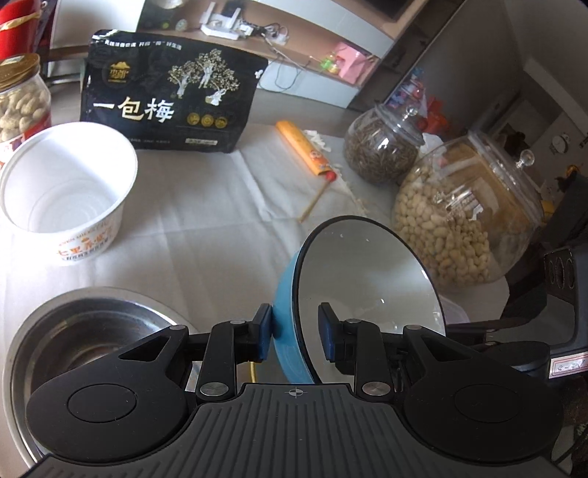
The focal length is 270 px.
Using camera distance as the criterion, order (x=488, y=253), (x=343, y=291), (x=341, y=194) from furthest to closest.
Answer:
1. (x=341, y=194)
2. (x=488, y=253)
3. (x=343, y=291)

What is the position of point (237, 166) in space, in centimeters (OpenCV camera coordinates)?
(-8.7, -11.5, 40.3)

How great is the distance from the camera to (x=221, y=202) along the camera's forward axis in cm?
34.7

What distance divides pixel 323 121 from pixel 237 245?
1691mm

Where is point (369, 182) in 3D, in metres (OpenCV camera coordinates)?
(0.162, -0.128, 0.573)

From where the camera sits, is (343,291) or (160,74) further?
(160,74)

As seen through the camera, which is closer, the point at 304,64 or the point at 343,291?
the point at 343,291

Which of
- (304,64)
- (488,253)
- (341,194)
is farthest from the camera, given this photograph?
(304,64)

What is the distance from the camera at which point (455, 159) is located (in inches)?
15.04

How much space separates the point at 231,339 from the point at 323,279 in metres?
0.119

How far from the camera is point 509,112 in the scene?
12.034 feet

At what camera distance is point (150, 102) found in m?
0.284

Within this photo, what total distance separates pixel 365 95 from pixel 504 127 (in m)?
3.863

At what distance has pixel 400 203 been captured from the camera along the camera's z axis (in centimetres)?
47.2

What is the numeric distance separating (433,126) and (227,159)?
3547 mm

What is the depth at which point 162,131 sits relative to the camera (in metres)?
0.319

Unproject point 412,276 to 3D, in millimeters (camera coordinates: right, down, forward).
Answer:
(93, 28, 204)

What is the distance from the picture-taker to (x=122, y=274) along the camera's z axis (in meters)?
0.231

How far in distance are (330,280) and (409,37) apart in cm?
247.6

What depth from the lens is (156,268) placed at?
0.834 feet

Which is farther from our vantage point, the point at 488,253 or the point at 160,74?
the point at 488,253

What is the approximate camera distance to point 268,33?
59.05 inches

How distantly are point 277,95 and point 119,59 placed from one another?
1.651 meters
